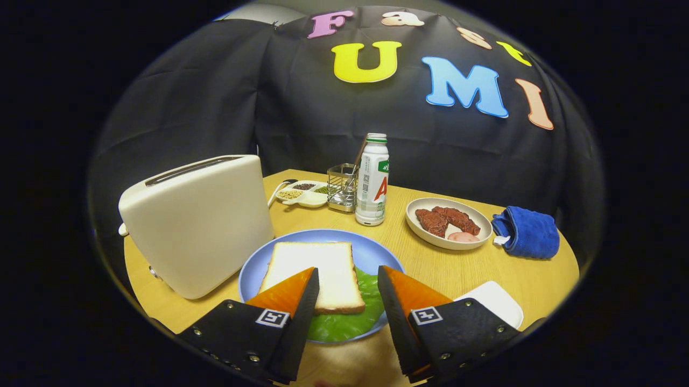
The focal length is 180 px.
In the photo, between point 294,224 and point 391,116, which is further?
point 391,116

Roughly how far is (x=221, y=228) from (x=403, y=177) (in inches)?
23.12

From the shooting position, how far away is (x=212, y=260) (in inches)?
5.83

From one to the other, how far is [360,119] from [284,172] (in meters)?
0.401

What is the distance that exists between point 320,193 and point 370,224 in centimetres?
18.2

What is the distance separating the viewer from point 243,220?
0.649 feet

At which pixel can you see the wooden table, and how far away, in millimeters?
[430,268], 237 millimeters

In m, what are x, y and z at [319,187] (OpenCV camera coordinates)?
(-0.091, -0.043, 0.525)

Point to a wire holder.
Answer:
(342, 188)

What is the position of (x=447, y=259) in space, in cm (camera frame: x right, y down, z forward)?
(16.9, 11.7, 25.5)

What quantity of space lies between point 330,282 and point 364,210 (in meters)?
0.211

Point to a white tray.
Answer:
[494, 301]

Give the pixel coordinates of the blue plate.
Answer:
(371, 253)

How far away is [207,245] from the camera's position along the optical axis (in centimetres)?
14.3

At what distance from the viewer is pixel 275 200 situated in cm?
44.6

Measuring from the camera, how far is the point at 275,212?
0.388 meters

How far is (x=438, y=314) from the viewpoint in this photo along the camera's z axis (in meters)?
0.060

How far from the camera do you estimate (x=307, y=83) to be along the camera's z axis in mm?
577

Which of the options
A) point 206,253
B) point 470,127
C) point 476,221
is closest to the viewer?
point 206,253

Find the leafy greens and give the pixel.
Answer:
(350,317)

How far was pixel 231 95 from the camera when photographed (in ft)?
1.801
